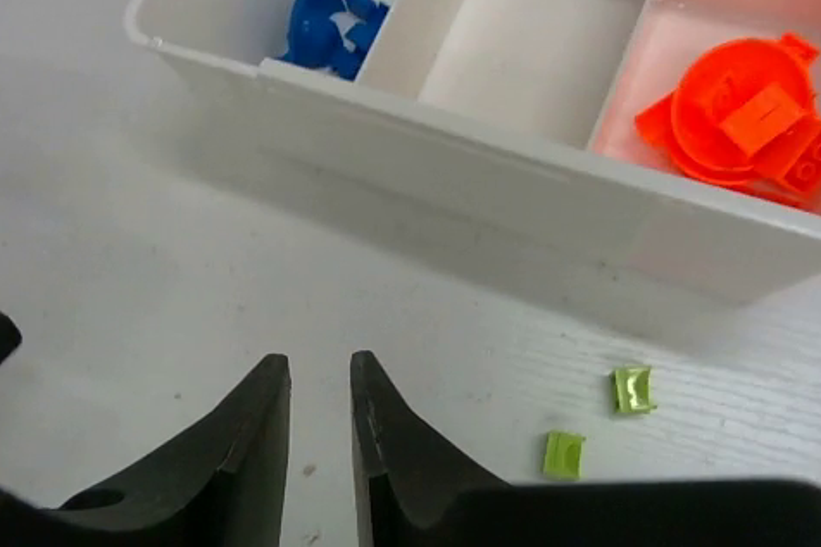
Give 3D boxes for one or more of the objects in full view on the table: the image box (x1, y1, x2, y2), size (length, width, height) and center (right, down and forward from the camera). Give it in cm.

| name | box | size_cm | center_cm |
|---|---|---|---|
| small green block | [612, 366, 657, 414] | [1.6, 1.3, 1.5] | [8.2, 4.4, 26.3] |

